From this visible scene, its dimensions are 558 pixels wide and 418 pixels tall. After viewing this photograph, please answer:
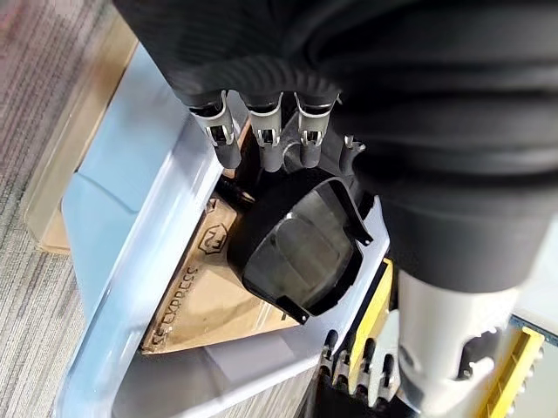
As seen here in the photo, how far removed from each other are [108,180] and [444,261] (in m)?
0.321

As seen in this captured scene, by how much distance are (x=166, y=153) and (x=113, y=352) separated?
0.380 feet

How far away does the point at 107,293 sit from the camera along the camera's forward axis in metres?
0.154

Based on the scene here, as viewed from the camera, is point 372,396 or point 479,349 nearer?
point 479,349

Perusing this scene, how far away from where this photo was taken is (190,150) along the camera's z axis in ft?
0.488

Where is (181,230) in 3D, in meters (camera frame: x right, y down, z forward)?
(-0.059, 0.003, 0.156)

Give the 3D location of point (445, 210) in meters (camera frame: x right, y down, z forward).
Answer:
(0.030, -0.003, 0.052)

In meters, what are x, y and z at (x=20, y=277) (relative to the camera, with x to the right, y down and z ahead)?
(-0.503, 0.100, 0.518)

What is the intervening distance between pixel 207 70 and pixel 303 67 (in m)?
0.030

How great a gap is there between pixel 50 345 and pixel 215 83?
778mm

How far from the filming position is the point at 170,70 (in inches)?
3.14

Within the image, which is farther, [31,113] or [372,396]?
[31,113]

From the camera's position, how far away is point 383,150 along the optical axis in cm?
5.7

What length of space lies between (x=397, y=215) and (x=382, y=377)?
0.251 m

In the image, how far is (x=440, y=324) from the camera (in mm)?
71

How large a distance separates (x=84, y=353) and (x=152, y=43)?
0.568 ft

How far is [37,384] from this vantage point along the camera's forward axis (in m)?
0.607

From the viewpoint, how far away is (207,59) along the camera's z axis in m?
0.072

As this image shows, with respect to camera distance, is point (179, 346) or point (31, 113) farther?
point (31, 113)

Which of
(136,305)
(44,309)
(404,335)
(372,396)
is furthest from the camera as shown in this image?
(44,309)

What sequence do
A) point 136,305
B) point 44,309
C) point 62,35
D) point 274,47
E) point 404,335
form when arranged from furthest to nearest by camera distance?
point 44,309, point 62,35, point 136,305, point 404,335, point 274,47

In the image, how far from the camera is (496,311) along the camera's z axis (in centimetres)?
6.5

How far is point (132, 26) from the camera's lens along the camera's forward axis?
6.8 centimetres
